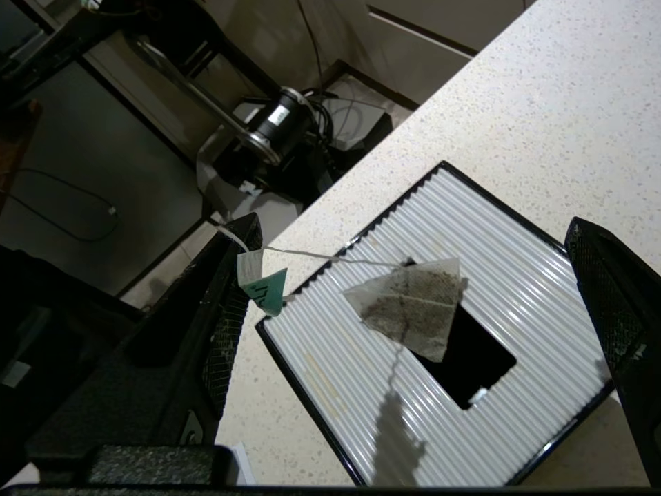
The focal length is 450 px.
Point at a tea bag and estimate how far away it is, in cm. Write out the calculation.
Position in the image: (403, 303)
Opposite edges: (399, 268), (412, 351)
Size in the image = √((412 − 399)² + (351 − 268)²) = 84 px
Real size ≈ 3.8 cm
Depth = focal length × real size / size in the image = 450 × 3.8 / 84 = 20.4 cm
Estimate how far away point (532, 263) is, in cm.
19.9
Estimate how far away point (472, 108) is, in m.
0.45
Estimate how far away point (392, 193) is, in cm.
43.5
